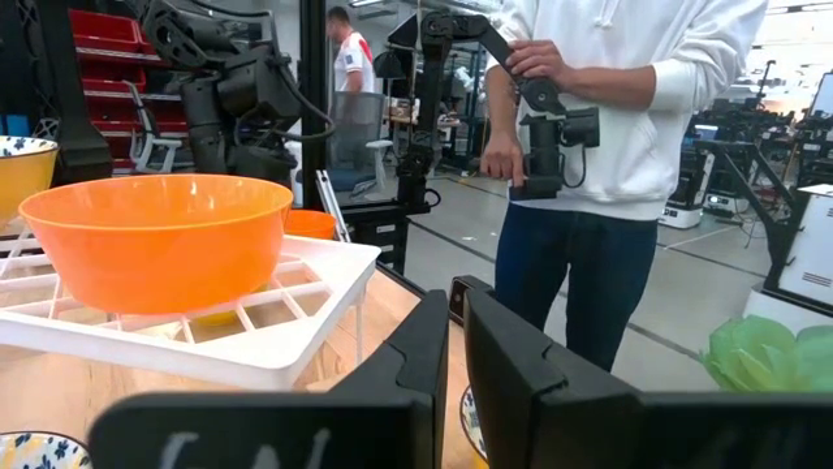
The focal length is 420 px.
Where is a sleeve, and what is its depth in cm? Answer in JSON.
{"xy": [698, 73], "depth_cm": 65.0}
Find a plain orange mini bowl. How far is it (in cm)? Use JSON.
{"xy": [160, 242], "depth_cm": 17.7}
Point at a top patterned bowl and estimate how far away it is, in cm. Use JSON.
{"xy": [35, 164], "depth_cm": 27.3}
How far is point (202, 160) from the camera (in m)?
0.469
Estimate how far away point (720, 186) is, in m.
3.542
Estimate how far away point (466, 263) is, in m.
2.780
